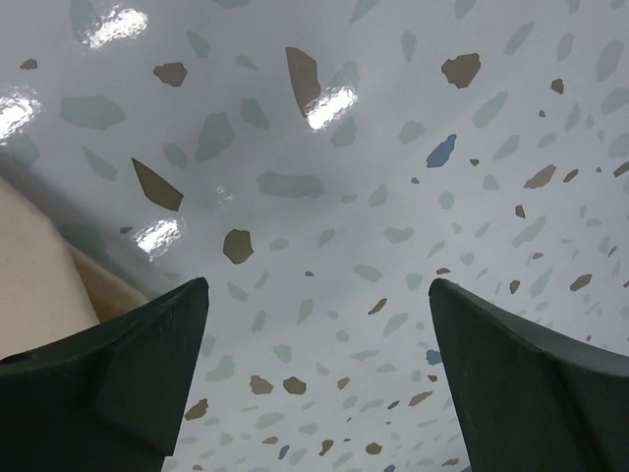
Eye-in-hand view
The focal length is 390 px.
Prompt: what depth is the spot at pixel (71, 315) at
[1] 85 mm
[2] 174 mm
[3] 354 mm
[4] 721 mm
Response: [2] 174 mm

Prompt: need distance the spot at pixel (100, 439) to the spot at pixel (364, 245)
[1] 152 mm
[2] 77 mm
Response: [1] 152 mm

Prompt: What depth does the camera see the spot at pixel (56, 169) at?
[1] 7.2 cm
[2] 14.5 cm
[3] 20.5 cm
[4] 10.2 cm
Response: [2] 14.5 cm

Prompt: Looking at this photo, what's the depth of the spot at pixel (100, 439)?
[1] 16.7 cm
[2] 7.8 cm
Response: [2] 7.8 cm

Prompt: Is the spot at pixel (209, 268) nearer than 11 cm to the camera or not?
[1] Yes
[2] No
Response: [2] No

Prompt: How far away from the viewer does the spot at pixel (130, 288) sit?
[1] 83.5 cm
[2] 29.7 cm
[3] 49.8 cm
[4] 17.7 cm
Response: [4] 17.7 cm

